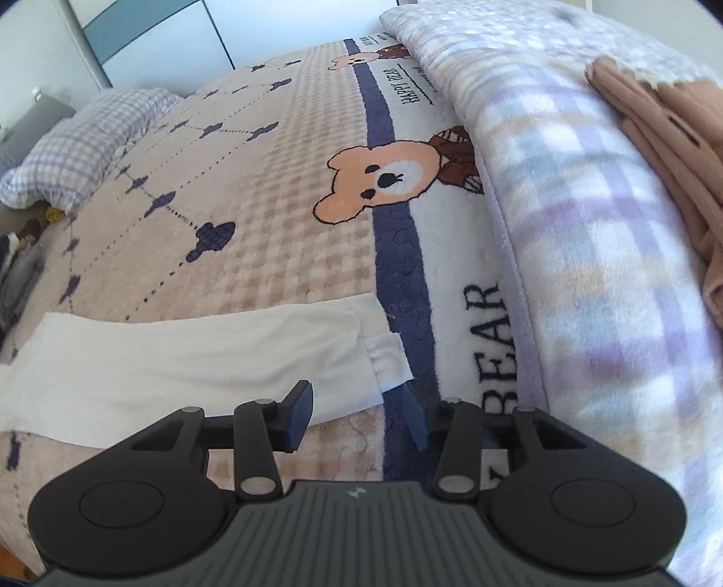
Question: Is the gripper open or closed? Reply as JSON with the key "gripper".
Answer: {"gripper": "open"}

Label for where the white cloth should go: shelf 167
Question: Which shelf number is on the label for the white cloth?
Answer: Shelf 167

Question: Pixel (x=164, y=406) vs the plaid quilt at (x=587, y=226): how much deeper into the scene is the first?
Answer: 4.1 inches

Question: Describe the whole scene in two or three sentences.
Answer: The view looks across a bed covered with a beige, white and navy sheet printed with cartoon bears. A white cloth lies flat on the sheet in front of a black gripper, and a pastel plaid quilt with a brown cloth on top runs along the right side. More plaid bedding and some grey items are at the upper left.

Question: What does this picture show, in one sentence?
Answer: A black robot gripper is over a bed with a bear-patterned sheet, a white piece of cloth and a plaid quilt.

